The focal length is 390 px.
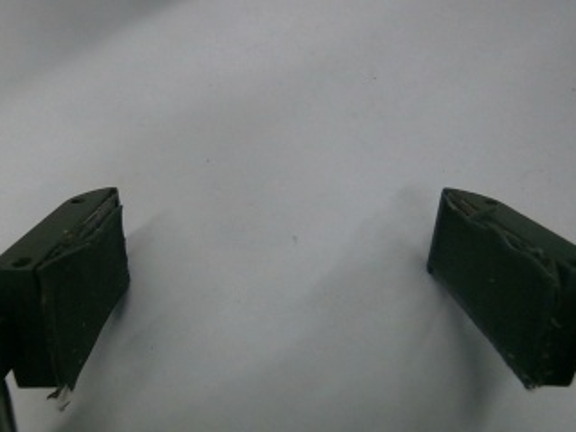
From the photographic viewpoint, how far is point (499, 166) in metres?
0.124

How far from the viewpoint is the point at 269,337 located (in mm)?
95

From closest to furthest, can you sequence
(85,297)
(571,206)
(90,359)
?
(85,297) → (90,359) → (571,206)

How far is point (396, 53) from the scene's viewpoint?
142mm

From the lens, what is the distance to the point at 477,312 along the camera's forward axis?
0.261 feet

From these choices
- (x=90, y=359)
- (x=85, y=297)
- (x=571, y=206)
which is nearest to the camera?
(x=85, y=297)

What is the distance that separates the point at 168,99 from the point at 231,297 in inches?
2.71

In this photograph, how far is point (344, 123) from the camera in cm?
12.7

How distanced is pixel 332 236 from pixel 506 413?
0.187ft

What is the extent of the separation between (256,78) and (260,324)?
0.268 feet

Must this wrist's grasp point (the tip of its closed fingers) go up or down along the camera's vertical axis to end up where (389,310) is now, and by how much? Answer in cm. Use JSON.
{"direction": "down", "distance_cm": 2.2}

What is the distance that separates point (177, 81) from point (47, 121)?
0.141 feet

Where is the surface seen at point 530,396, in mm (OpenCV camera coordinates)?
(56, 42, 96)

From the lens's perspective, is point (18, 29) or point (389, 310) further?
point (18, 29)

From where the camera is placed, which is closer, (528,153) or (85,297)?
(85,297)

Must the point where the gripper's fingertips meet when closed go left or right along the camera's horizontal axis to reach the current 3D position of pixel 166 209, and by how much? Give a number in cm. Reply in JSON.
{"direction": "left", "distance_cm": 3.4}

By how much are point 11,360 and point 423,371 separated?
0.086 meters

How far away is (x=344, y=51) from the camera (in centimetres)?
14.1

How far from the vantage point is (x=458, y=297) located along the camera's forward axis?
0.280ft

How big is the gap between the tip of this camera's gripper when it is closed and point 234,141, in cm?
3.1

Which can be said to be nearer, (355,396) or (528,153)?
(355,396)

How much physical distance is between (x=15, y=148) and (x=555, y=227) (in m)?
0.160

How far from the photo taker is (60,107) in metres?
0.120

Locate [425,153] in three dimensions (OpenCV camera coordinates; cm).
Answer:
(4.2, -1.9, 12.4)

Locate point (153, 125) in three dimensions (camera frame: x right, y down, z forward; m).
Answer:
(-0.042, -0.029, 0.120)

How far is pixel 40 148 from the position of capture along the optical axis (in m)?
0.112

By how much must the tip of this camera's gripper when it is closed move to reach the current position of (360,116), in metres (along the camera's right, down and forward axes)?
(0.023, -0.034, 0.016)
